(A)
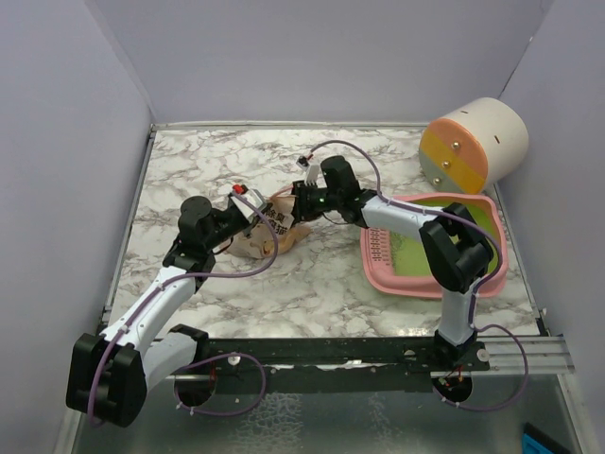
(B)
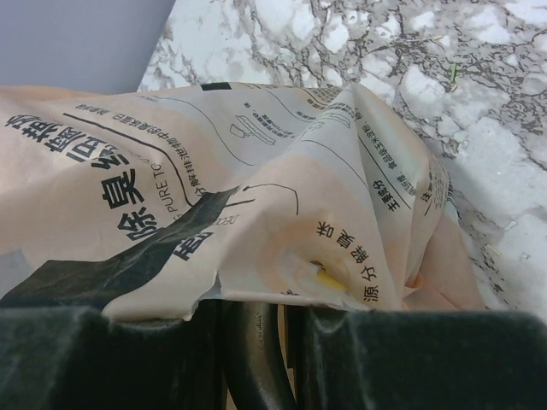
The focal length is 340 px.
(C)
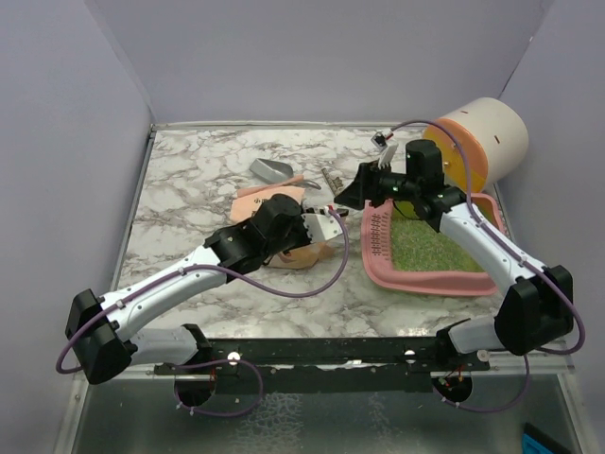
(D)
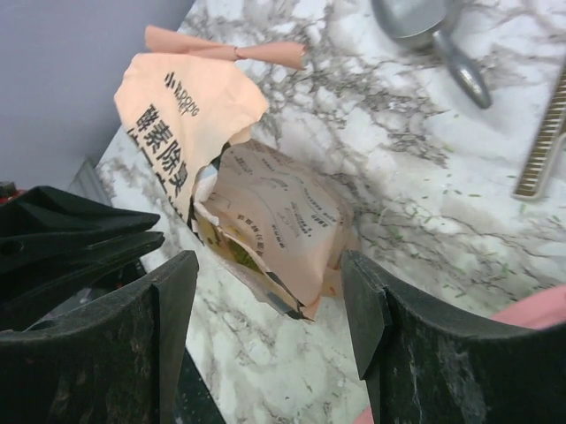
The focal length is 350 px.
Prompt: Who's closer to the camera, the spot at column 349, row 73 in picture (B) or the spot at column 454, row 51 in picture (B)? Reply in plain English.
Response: I'd say the spot at column 454, row 51 in picture (B).

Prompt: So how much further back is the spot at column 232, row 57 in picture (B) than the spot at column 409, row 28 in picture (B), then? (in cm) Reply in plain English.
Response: by 13.5 centimeters

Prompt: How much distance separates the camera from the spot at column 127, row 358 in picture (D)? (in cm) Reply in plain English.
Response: It's about 8.1 centimeters away.

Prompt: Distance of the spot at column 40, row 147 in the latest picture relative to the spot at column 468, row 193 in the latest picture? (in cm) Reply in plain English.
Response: 73.4 centimeters or so.

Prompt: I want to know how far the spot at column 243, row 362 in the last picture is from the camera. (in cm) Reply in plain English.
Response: Somewhere near 41.0 centimeters.

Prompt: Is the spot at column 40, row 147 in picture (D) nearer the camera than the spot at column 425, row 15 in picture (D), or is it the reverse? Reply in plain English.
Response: The spot at column 425, row 15 in picture (D) is nearer the lens.

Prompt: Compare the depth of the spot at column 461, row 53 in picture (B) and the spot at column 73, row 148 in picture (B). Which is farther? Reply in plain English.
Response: The spot at column 461, row 53 in picture (B), by depth.

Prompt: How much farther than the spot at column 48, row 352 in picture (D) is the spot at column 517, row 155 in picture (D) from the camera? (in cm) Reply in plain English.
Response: 24.1 centimeters behind.

